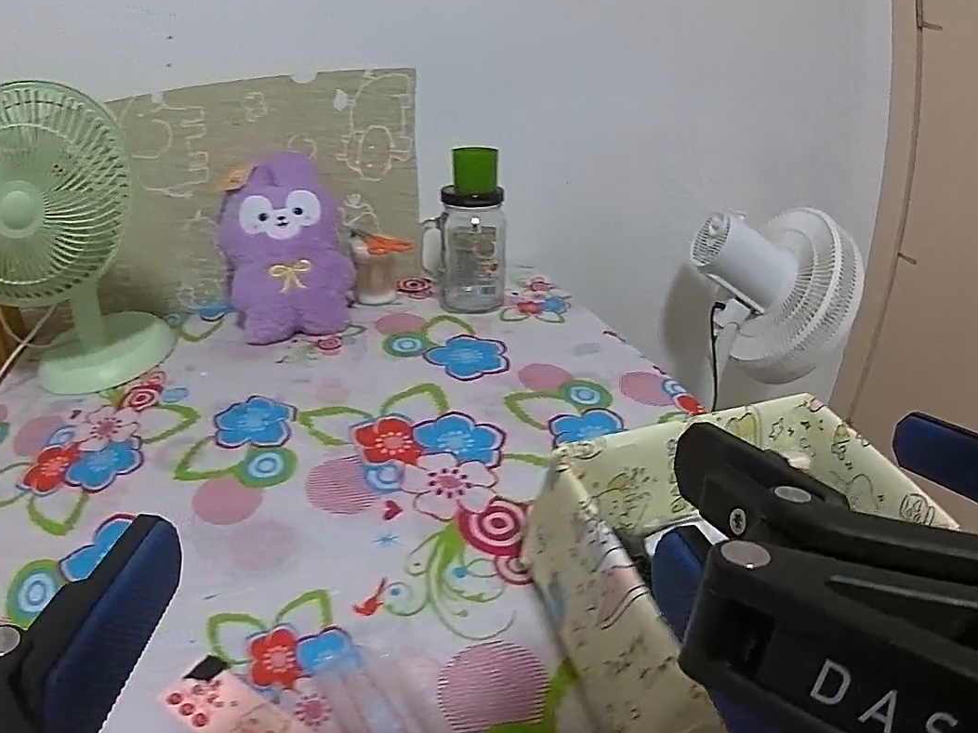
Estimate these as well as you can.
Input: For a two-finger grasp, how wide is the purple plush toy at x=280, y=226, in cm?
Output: 12.6 cm
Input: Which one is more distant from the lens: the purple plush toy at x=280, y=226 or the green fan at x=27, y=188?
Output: The purple plush toy
